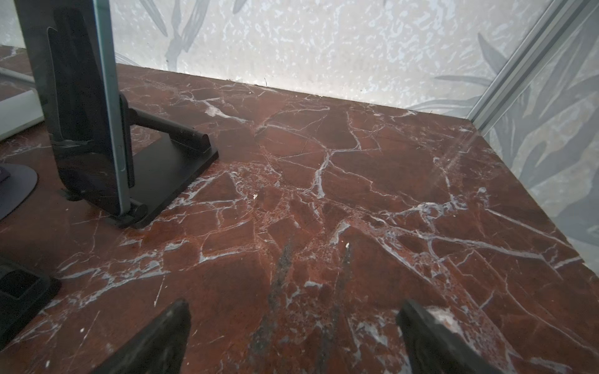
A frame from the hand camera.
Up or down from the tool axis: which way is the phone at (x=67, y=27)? up
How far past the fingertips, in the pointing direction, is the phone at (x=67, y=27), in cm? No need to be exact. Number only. 8
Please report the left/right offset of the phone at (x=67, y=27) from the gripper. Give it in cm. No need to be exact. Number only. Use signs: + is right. -12
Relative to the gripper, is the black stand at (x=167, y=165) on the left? Yes
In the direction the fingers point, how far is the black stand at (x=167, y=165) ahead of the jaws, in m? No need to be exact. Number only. 0.15
